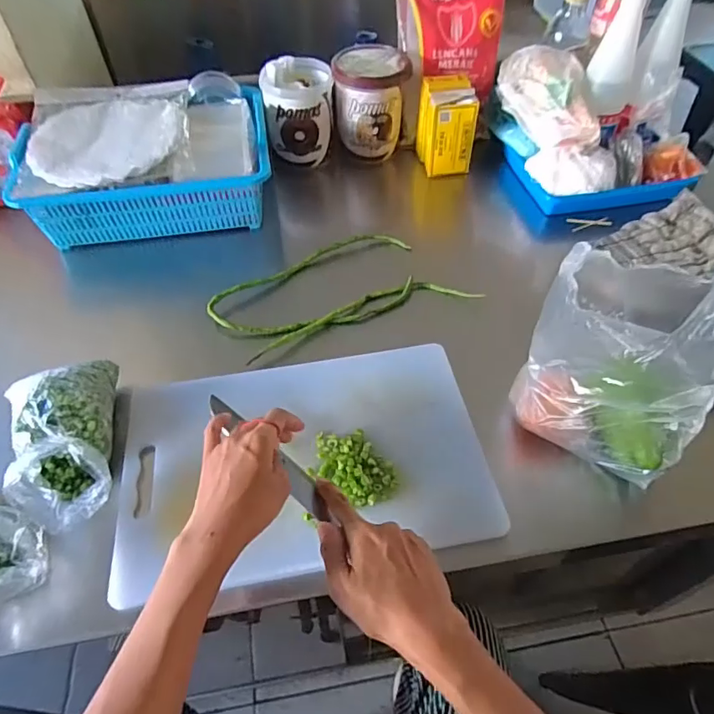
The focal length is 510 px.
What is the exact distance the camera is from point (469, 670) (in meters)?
0.324

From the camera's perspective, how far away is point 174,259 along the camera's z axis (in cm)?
75.6

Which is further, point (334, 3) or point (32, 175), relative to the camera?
point (334, 3)

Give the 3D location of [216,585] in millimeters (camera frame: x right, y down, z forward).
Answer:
(-95, 154, 343)

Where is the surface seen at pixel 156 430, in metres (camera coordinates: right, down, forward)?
(-0.211, 0.078, 0.536)

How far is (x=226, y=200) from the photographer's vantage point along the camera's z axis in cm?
70.9

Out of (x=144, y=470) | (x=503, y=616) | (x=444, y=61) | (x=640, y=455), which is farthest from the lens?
(x=503, y=616)

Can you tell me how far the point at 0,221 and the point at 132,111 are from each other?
283 mm

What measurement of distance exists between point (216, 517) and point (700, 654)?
1.406 meters

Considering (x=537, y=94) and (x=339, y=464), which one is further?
(x=537, y=94)

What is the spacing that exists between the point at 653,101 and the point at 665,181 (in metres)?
0.113

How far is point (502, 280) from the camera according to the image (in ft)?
2.747

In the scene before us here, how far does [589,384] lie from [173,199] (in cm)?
57.4

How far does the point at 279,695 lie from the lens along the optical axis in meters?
1.074

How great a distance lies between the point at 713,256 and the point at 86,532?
32.22 inches

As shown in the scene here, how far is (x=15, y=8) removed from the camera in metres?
0.779

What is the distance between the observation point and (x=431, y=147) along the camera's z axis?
2.613 ft

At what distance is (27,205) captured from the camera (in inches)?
25.52

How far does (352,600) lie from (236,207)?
553 millimetres

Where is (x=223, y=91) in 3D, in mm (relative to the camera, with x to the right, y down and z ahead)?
(-215, -427, 819)

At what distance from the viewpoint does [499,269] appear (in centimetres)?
84.6

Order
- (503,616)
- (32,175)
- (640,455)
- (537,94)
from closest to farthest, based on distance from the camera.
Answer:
(640,455) → (32,175) → (537,94) → (503,616)
